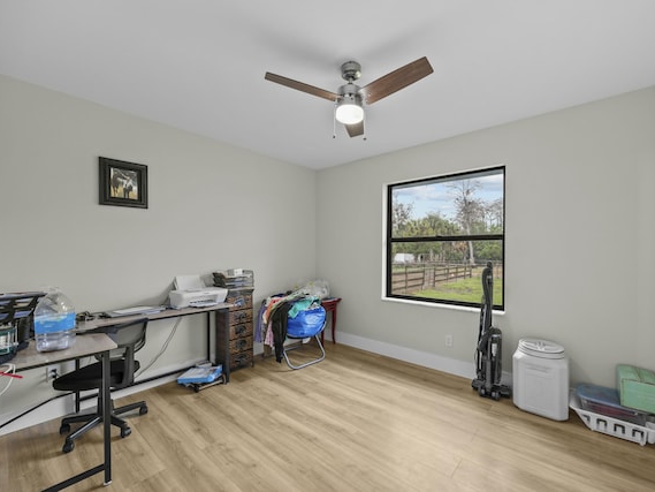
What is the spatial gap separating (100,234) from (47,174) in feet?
1.88

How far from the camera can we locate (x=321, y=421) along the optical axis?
244 cm

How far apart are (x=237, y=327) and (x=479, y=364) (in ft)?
8.14

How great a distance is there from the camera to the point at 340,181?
440 centimetres

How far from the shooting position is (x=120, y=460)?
2.03 m

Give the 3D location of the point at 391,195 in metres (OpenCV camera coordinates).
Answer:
(0.85, -0.65, 3.96)

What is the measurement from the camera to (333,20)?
1.68m

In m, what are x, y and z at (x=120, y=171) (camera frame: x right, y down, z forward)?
(-1.86, -0.68, 2.91)

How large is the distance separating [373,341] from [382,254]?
114cm

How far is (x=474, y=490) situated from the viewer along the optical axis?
1.70m

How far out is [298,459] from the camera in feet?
6.58

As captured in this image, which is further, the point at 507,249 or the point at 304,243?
the point at 304,243

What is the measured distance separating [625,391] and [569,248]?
3.65ft

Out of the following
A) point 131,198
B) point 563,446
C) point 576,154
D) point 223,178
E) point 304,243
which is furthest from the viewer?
point 304,243

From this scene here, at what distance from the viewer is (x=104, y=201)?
281 centimetres

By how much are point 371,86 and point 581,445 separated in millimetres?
2802

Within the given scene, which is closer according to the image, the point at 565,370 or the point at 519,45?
the point at 519,45

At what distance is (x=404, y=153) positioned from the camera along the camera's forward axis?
369 cm

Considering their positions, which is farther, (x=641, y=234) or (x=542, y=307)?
(x=542, y=307)

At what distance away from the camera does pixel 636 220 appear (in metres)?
2.25

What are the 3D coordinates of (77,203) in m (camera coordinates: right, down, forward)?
(-2.07, -0.36, 2.70)

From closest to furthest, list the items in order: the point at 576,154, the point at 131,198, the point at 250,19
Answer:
the point at 250,19, the point at 576,154, the point at 131,198

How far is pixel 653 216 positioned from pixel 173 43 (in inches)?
138
